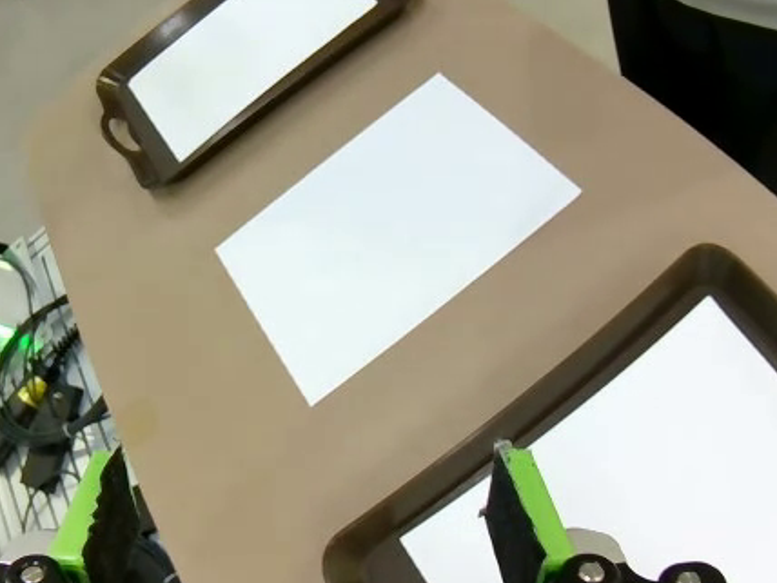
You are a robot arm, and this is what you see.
Q: How much distance separates the camera from the paper at column 383, row 233?
a: 357 mm b: 590 mm
A: b
Q: How much length does the paper at column 383, row 233 have?
a: 171 mm b: 294 mm
A: b
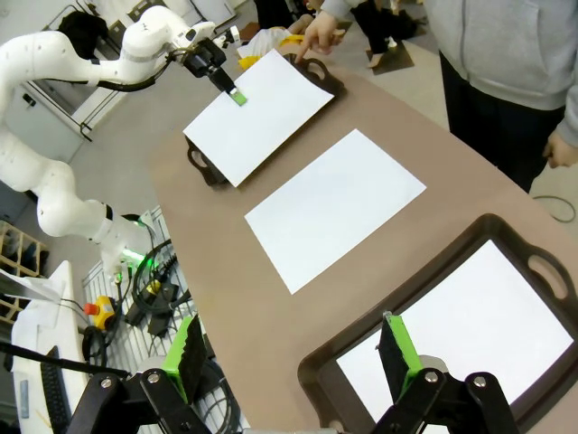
Q: How much distance separates the camera from the sheet at column 330, row 207?
a: 591 mm b: 294 mm c: 1186 mm d: 146 mm
A: a
Q: How much length does the sheet at column 330, row 207 have?
a: 294 mm b: 194 mm
A: a
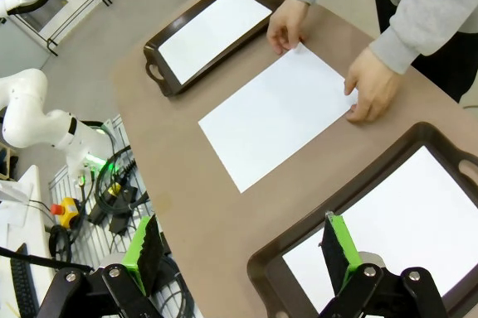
Q: How much distance separates the camera from the paper at column 234, row 13?
a: 413 mm b: 792 mm
A: b
